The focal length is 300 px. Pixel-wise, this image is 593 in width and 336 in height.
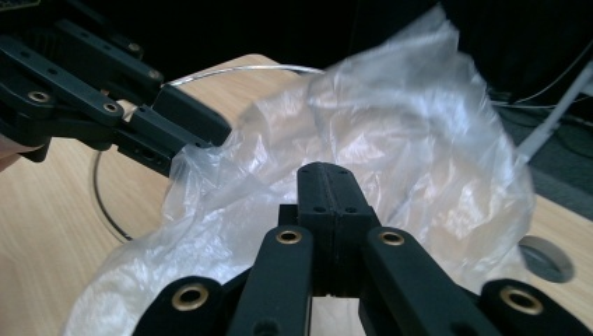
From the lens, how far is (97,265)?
0.277m

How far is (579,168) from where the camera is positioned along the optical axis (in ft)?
4.264

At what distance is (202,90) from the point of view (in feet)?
1.640

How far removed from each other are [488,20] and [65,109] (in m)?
2.037

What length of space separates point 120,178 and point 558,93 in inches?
76.07

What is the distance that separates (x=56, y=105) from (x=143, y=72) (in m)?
0.052

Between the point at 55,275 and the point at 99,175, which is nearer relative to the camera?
the point at 55,275

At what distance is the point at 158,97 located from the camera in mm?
162

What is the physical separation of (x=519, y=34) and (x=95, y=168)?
1940mm

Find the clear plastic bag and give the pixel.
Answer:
(390, 140)

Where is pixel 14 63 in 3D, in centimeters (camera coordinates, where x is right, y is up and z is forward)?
(-10.7, 4.0, 11.5)

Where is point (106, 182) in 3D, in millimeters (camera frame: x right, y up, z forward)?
(-218, -16, 349)

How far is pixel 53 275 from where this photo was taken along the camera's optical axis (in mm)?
269

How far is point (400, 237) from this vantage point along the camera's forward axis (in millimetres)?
70

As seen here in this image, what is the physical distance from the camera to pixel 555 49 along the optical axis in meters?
1.436

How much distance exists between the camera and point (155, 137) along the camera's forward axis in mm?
145

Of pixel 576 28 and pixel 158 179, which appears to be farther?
pixel 576 28

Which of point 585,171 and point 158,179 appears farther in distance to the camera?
point 585,171
